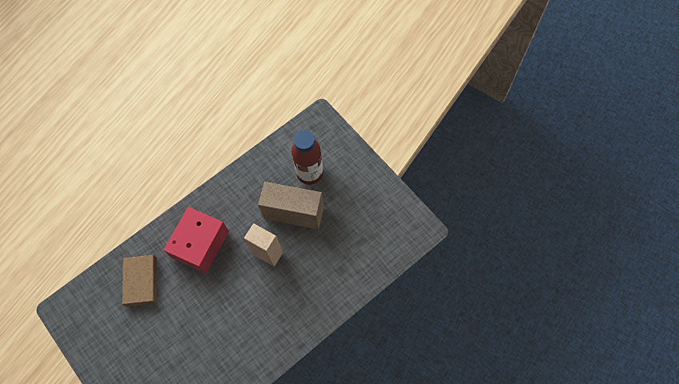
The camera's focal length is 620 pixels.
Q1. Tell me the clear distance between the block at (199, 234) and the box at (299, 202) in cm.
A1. Approx. 5.8 centimeters.

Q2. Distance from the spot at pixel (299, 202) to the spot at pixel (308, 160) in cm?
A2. Approx. 6.5 centimeters.

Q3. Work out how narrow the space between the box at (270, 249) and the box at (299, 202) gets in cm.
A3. Approx. 3.6 centimeters.

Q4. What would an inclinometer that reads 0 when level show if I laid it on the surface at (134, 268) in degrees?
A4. Approx. 0 degrees.

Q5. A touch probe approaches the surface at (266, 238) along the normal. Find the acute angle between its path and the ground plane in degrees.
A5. Approx. 90 degrees.

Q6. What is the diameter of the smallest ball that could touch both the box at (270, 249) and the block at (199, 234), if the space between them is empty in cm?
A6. Approx. 5.3 centimeters.

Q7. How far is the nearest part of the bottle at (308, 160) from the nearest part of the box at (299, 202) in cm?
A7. Approx. 3.3 centimeters.

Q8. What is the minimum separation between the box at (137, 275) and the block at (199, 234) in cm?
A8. Approx. 2.3 centimeters.

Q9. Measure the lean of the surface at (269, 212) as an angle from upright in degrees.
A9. Approx. 0 degrees.

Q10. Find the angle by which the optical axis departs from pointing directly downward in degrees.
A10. Approx. 21 degrees.

